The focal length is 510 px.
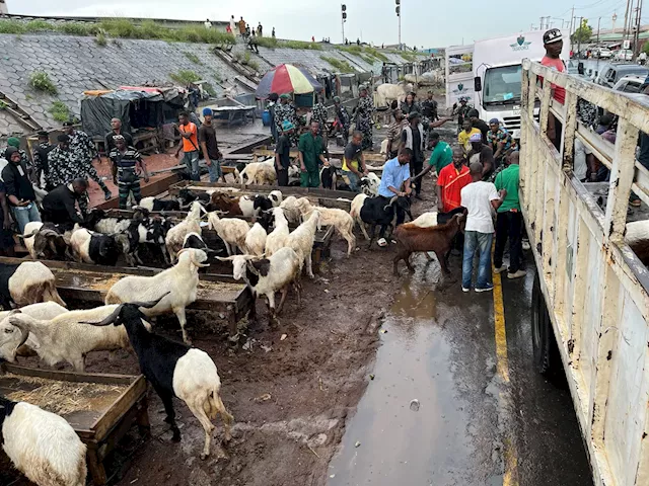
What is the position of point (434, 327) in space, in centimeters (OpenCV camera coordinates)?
(152, 117, 700)

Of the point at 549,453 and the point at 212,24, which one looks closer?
the point at 549,453

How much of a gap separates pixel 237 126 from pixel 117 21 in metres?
13.7

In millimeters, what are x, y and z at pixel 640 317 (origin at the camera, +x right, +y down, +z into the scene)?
(1489, 351, 2389)

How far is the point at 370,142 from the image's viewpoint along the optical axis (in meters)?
18.0

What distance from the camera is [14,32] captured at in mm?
24438

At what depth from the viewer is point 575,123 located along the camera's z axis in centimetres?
408

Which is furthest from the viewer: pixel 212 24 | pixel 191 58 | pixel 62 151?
pixel 212 24

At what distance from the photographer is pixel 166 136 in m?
21.0

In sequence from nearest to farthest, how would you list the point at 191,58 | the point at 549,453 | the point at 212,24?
the point at 549,453 → the point at 191,58 → the point at 212,24

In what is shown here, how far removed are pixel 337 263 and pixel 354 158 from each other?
324 cm

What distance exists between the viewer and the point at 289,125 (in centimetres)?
1447

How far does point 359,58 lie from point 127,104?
41.1 meters

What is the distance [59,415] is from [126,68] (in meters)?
26.6

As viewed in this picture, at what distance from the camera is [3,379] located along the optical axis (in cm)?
558

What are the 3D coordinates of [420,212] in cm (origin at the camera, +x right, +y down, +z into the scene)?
(219, -71, 1159)

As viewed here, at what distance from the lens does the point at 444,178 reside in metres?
8.48

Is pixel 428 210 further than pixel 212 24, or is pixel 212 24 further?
pixel 212 24

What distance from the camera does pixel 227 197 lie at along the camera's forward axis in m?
10.6

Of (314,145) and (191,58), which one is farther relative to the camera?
(191,58)

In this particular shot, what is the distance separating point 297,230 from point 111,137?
7.11 m

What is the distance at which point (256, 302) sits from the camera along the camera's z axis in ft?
25.6

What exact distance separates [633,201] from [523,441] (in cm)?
240
